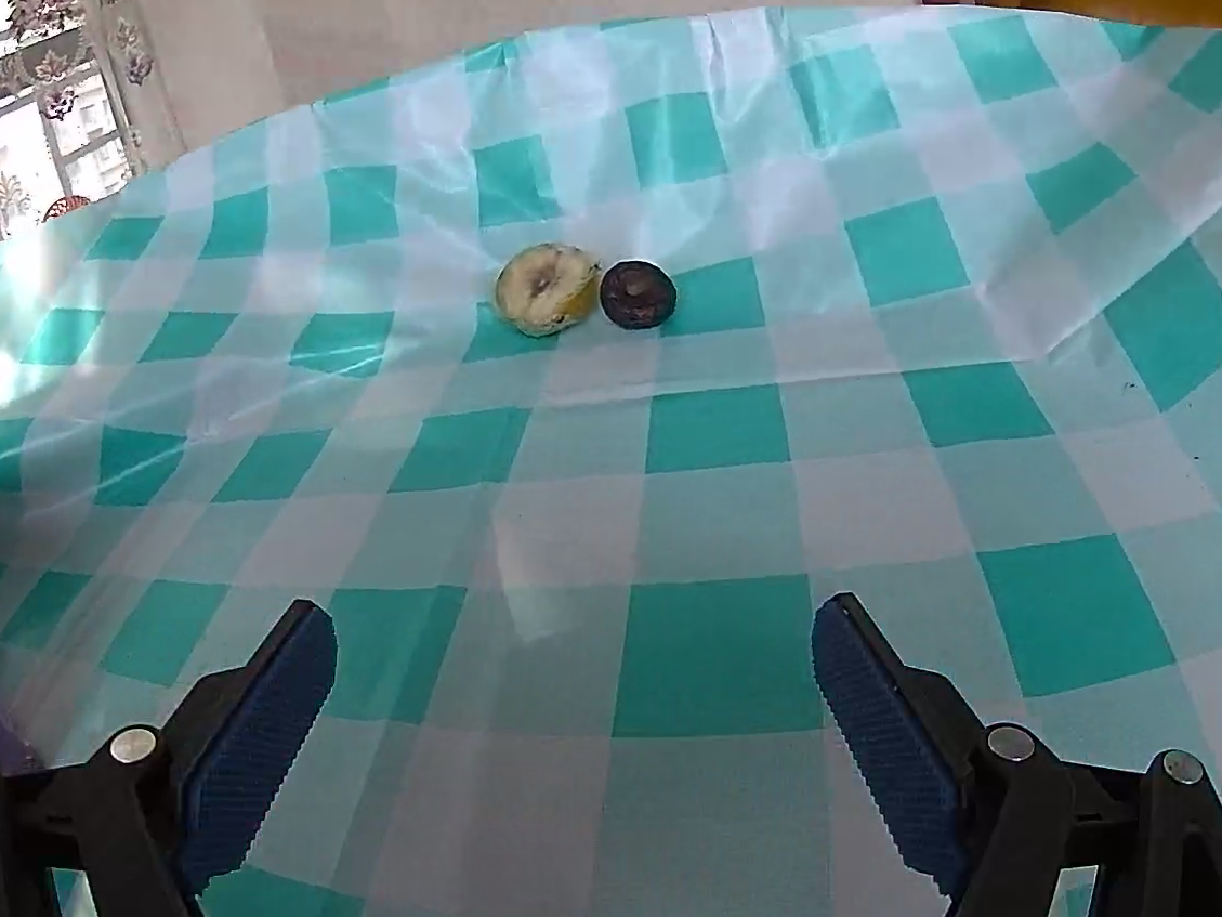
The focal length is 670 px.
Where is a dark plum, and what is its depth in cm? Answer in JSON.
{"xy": [638, 292], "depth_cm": 35.5}
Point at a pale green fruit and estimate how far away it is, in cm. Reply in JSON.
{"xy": [543, 292], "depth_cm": 37.4}
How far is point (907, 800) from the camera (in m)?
0.072
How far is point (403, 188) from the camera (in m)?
0.427
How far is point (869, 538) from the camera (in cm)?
20.5
